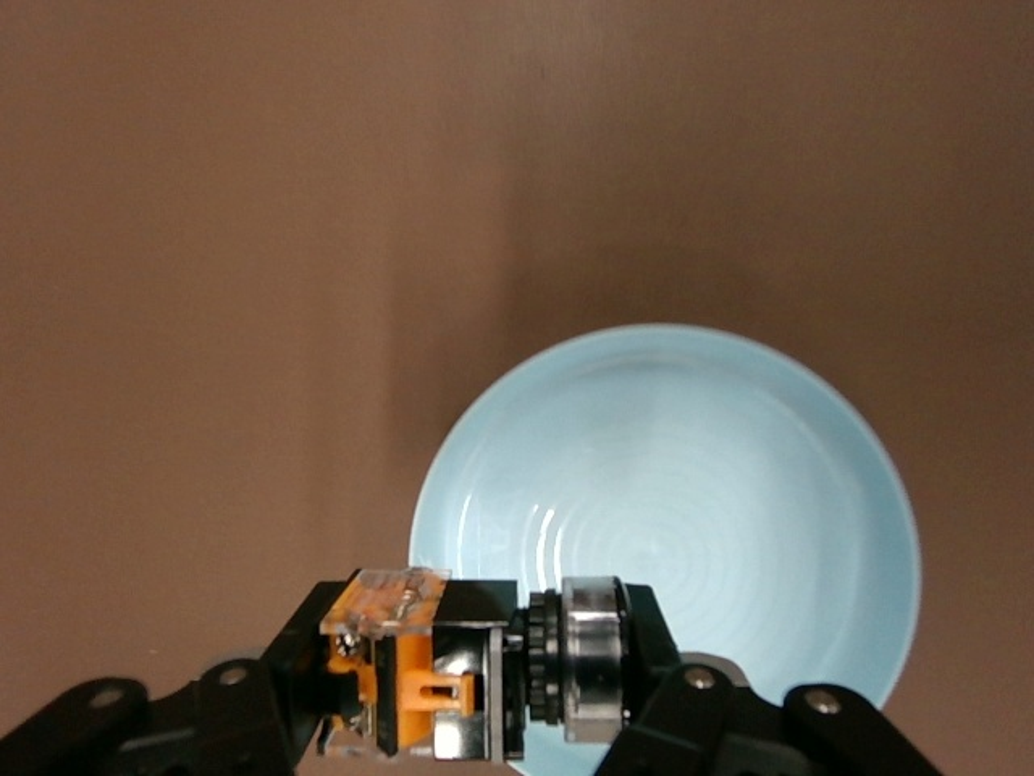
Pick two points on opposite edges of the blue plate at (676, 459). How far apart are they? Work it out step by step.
Real span ≈ 17.1 cm
Edge pixels: (469, 409), (918, 581)
Apparent span = √((918 - 469)² + (581 - 409)²) = 481 px
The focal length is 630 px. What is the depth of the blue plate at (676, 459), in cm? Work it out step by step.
Distance = focal length · real span / apparent span = 630 · 17.1 / 481 = 22.4 cm
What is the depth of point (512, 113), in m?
0.25
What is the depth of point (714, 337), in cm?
22.8
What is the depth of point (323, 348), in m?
0.26
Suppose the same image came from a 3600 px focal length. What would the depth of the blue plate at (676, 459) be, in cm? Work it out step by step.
Distance = focal length · real span / apparent span = 3600 · 17.1 / 481 = 128.0 cm
